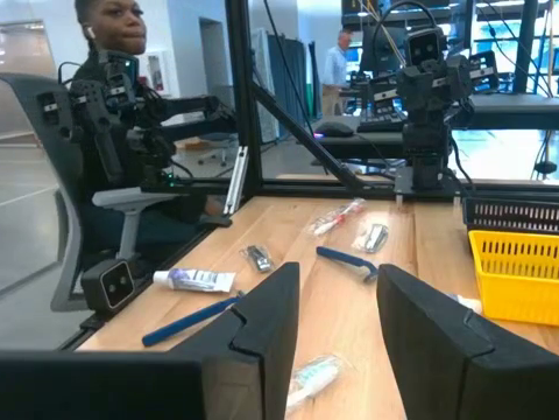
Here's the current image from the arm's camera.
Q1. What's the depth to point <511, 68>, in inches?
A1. 51.4 inches.

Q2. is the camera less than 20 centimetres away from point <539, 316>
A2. No.

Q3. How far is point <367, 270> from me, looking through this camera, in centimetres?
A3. 49.0 centimetres.

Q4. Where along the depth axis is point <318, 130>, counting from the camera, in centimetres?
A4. 114.7 centimetres.

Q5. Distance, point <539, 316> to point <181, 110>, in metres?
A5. 0.769 metres.

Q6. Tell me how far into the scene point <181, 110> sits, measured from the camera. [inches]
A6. 33.8 inches.

